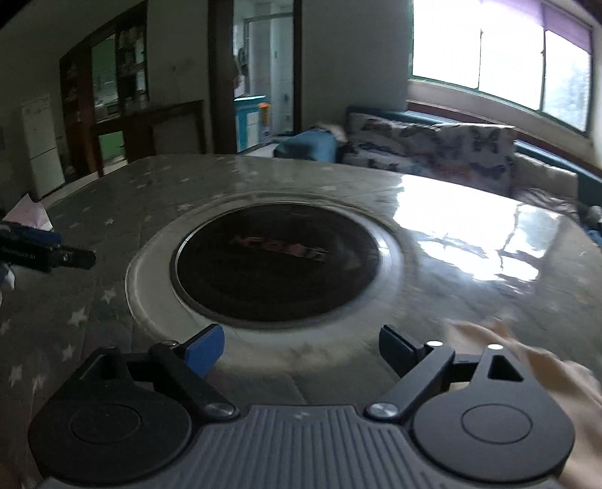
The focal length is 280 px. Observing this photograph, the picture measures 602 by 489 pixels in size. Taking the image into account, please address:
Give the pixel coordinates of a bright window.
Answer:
[497, 60]

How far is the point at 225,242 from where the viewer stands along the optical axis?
1.057 ft

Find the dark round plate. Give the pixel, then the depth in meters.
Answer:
(277, 261), 0.292 meters

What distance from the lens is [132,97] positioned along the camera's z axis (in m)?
1.947

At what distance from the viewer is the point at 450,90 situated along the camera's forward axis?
185.6 centimetres

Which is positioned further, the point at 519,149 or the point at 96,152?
the point at 96,152

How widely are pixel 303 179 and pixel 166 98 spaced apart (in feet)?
8.811

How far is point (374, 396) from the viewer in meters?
0.167

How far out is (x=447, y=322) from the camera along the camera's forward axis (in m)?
0.218

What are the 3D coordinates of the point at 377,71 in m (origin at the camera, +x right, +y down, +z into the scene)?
(0.546, -1.357, 1.606)

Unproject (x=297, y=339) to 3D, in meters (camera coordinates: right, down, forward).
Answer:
(-0.003, 0.059, 0.210)

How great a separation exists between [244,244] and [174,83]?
9.061ft

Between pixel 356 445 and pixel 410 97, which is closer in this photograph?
pixel 356 445

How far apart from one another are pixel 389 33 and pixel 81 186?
12.616 feet

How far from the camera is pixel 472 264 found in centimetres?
28.8

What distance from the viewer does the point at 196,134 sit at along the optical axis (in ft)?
7.623

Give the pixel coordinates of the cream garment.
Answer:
[546, 380]

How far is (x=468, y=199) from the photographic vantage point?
0.457m

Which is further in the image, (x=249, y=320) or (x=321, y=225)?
(x=321, y=225)

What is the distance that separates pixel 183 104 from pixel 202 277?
234.9cm
